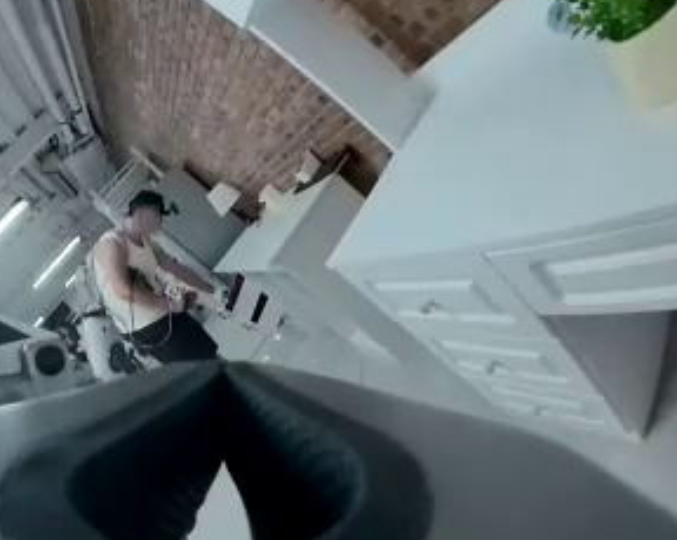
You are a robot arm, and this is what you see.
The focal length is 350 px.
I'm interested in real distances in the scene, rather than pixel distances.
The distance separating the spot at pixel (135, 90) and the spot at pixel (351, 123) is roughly 1.67 m.
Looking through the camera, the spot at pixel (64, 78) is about 1.79 m away.
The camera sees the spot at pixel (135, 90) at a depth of 1.95 m.
